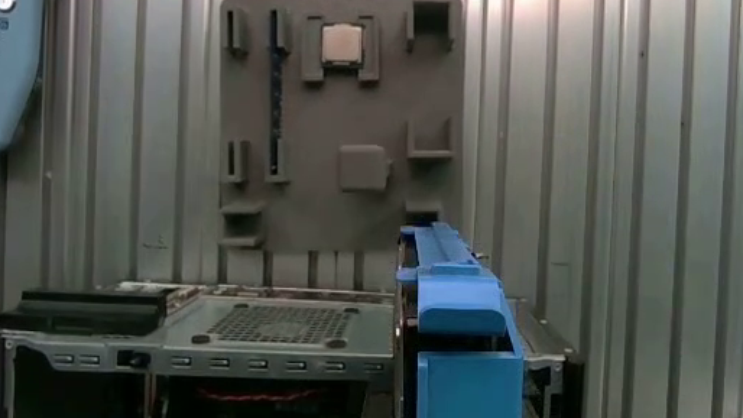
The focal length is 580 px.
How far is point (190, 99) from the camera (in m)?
0.50
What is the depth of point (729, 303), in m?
0.50
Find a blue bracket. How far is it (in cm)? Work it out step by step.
Position in the image: (467, 399)
Opposite edges: (418, 360), (520, 351)
Size in pixels = √((520 - 418)² + (360 - 351)²) = 102 px
True size ≈ 2.1 cm
Distance from the camera = focal length · true size / size in pixels = 580 · 2.1 / 102 = 11.9 cm
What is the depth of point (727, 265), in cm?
49.9
